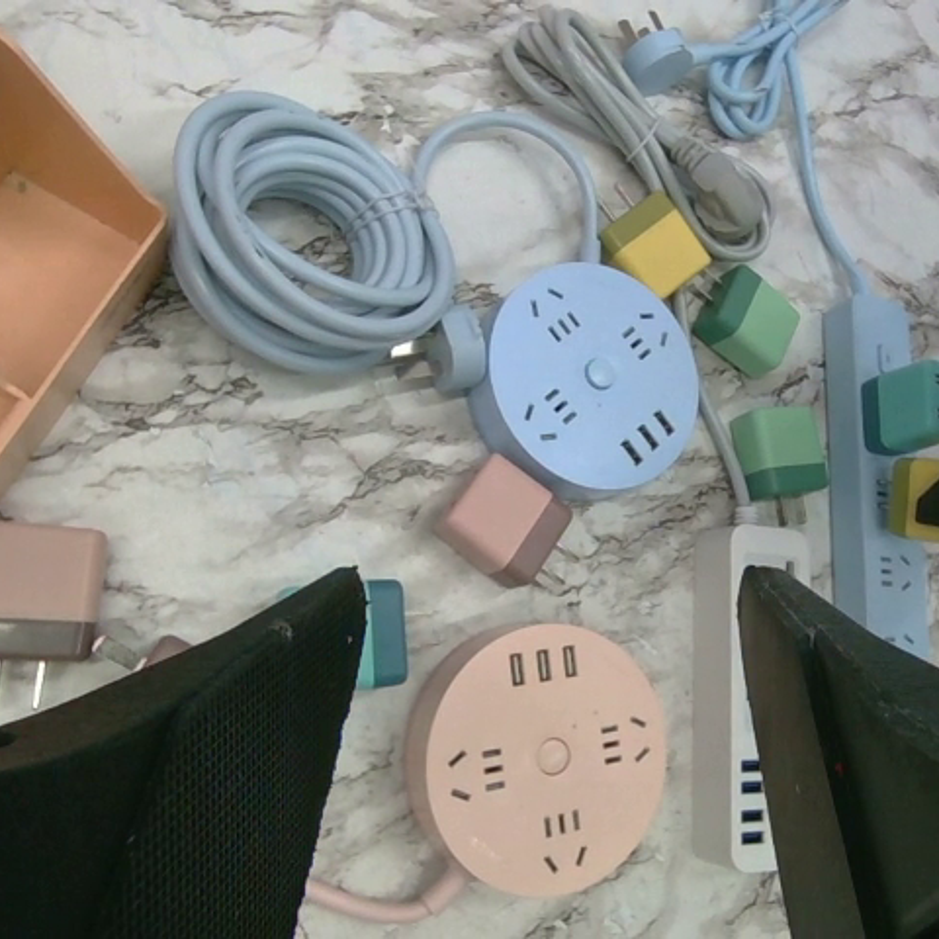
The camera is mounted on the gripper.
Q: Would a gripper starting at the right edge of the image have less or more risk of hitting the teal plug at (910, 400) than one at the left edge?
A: more
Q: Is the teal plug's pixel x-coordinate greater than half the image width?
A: yes
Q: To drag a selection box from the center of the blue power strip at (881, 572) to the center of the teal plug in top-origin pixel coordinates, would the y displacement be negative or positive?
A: negative
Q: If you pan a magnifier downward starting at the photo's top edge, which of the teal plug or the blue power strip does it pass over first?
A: the teal plug
